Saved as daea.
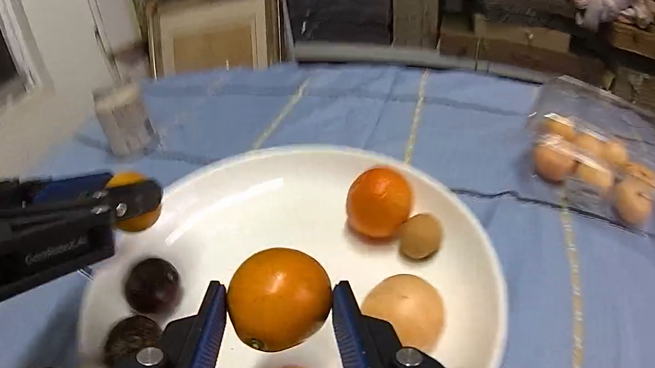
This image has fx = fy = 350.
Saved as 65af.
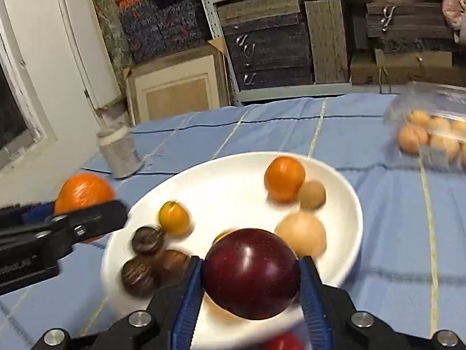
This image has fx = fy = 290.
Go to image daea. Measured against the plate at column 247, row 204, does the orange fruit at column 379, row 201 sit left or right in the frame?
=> right
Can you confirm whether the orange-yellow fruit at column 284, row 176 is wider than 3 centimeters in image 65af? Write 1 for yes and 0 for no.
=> 1
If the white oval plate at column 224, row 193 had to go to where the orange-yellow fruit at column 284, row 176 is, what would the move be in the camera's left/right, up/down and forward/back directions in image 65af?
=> right: 6.8 centimeters; up: 1.8 centimeters; back: 6.0 centimeters
